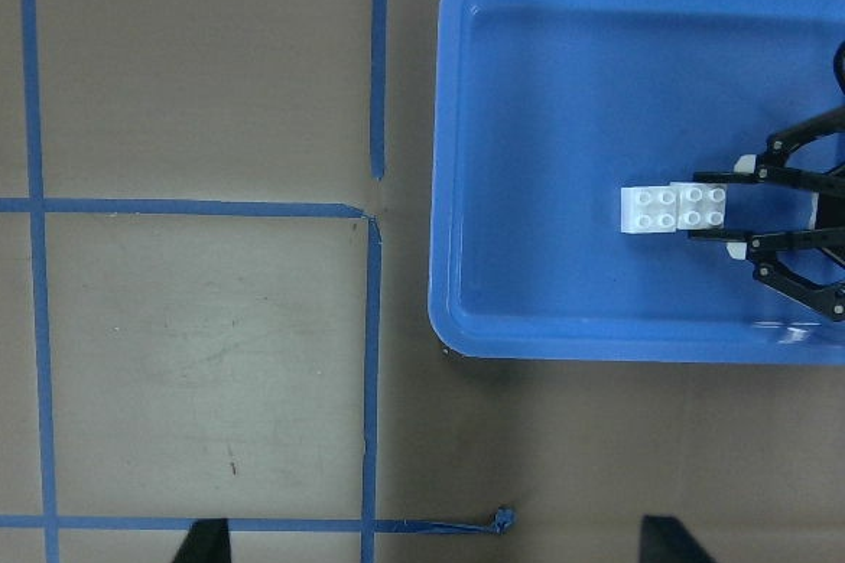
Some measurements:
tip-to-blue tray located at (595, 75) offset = 13.1cm right / 16.7cm up / 32.9cm forward
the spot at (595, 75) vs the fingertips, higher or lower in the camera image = higher
